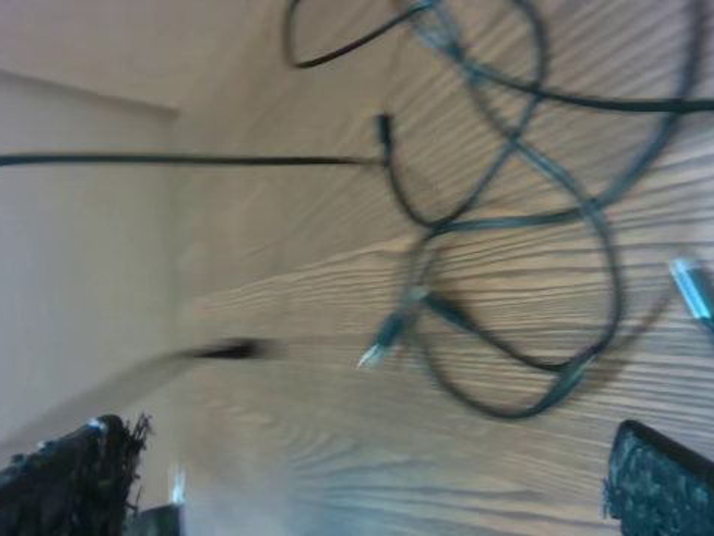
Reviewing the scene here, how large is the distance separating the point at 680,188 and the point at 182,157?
902mm

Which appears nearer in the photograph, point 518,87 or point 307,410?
point 518,87

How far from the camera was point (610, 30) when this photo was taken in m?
0.233

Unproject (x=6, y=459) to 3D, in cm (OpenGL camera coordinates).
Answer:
(-55.4, -30.3, -78.7)

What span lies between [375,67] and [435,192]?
139 millimetres

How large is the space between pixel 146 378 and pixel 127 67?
55.3 cm

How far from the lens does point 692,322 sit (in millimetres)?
201

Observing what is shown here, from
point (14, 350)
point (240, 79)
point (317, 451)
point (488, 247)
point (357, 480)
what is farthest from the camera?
point (14, 350)

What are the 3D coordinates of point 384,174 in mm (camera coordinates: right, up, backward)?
(23, 76, -392)

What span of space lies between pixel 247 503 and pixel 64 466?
629mm

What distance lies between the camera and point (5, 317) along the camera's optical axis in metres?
0.815

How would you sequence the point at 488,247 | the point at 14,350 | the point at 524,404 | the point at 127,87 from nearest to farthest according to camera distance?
1. the point at 524,404
2. the point at 488,247
3. the point at 14,350
4. the point at 127,87

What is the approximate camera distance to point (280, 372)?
1.815ft

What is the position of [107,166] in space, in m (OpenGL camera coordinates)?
(-0.476, 0.195, -0.942)

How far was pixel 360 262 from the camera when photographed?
418 millimetres

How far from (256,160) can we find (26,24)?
410mm

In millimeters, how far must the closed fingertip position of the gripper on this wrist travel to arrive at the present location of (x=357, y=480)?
355

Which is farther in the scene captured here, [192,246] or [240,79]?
[192,246]

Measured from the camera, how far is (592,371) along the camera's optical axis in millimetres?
239

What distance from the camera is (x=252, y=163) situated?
63.6 cm

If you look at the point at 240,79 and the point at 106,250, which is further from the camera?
the point at 106,250

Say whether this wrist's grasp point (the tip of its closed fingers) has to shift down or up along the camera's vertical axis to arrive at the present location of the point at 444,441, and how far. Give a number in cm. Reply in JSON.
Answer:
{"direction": "down", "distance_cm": 8.5}

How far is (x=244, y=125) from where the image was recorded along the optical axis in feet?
2.181

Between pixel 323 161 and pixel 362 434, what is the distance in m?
0.257

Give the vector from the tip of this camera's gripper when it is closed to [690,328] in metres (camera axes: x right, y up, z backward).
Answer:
(0.141, 0.008, -0.106)

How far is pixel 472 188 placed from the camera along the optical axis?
12.22 inches

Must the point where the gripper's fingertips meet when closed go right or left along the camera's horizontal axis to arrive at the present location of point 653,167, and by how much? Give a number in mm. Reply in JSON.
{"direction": "right", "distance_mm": 133}
